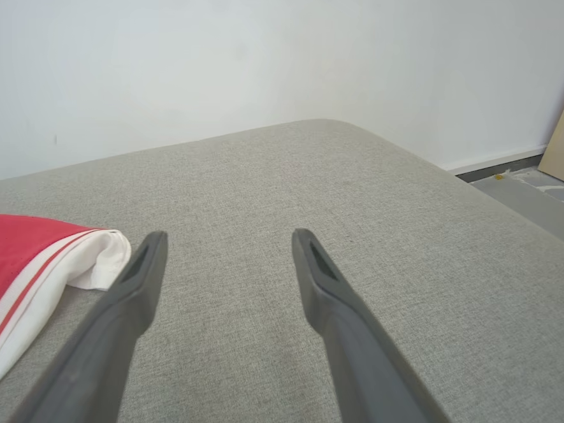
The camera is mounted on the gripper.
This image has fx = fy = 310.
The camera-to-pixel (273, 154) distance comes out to 394mm.
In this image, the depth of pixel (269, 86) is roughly 628mm.
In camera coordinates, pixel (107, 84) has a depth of 521mm.
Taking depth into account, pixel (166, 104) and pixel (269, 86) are 203mm apart.
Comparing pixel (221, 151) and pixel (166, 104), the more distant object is pixel (166, 104).
